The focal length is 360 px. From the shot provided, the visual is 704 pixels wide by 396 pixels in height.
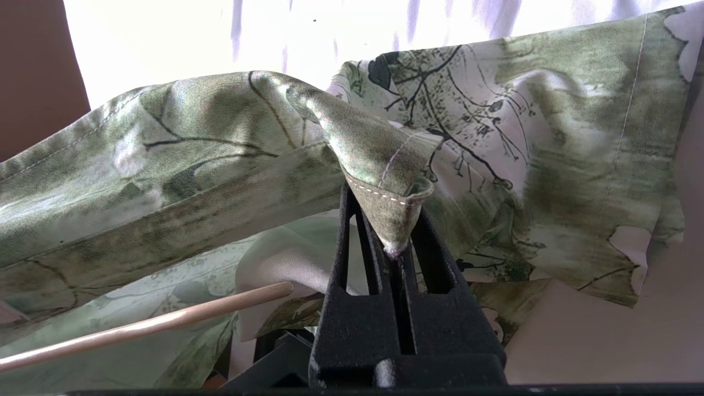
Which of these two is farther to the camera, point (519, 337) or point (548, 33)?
point (519, 337)

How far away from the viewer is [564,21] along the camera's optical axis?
204 mm

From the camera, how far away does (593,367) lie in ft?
0.796

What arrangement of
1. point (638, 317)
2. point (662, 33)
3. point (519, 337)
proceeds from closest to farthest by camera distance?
1. point (662, 33)
2. point (638, 317)
3. point (519, 337)

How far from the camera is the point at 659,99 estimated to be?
0.581 ft

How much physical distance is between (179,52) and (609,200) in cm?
44.6

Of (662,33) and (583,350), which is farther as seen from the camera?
(583,350)

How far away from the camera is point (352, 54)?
28.4 centimetres

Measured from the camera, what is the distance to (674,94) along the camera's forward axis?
0.175 meters

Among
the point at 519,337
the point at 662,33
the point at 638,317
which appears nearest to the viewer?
the point at 662,33

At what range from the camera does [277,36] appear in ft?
1.067

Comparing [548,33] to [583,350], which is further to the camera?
[583,350]

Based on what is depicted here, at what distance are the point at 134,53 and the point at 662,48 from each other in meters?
0.549

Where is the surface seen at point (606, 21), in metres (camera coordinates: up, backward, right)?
(0.098, -0.194, 0.139)

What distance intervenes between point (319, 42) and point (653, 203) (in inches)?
10.10

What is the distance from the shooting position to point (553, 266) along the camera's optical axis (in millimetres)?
211

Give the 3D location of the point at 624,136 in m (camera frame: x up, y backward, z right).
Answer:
(0.032, -0.183, 0.141)

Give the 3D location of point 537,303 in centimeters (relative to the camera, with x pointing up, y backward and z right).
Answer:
(-7.4, -25.2, 13.1)

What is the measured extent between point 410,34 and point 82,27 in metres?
0.538

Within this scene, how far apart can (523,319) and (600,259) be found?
85mm

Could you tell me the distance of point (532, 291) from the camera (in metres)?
0.246

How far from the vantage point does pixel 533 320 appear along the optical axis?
257mm

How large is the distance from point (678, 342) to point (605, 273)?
0.063 m
